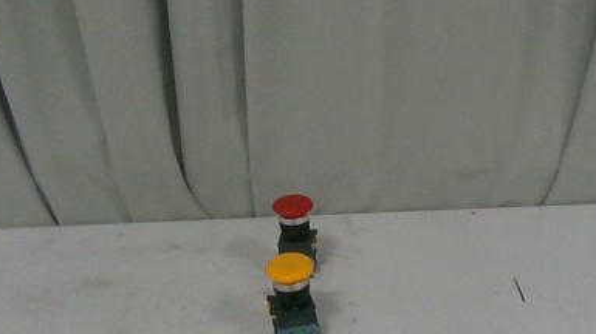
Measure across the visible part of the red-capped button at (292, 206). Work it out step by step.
Physical span ~ 3.6 cm
Edges: (273, 206), (311, 206)
Span in pixels = 311 - 273 = 38 px
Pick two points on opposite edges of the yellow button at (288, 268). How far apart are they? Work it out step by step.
Physical span ~ 3.7 cm
Edges: (267, 268), (313, 268)
Span in pixels = 313 - 267 = 46 px
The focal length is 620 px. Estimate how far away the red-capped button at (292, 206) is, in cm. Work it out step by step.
Distance from the camera = focal length * physical span / span in pixels = 620 * 3.6 / 38 = 58.7 cm
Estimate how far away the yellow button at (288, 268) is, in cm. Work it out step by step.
Distance from the camera = focal length * physical span / span in pixels = 620 * 3.7 / 46 = 49.9 cm
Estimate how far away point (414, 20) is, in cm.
58.6
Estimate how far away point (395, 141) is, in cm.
65.9
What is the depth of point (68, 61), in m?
0.591
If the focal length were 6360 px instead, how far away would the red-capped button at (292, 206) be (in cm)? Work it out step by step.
Distance from the camera = focal length * physical span / span in pixels = 6360 * 3.6 / 38 = 602.5 cm
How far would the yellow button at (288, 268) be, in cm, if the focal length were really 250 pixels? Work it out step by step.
Distance from the camera = focal length * physical span / span in pixels = 250 * 3.7 / 46 = 20.1 cm
